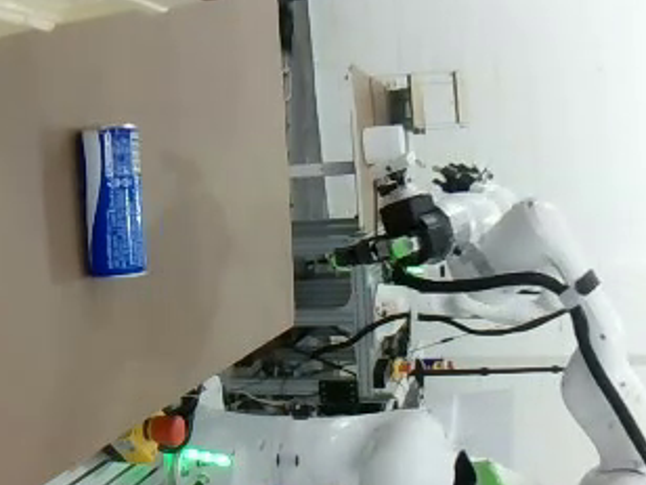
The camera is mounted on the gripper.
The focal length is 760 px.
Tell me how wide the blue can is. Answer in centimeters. around 5.0 centimetres
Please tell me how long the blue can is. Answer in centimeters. around 13.0 centimetres
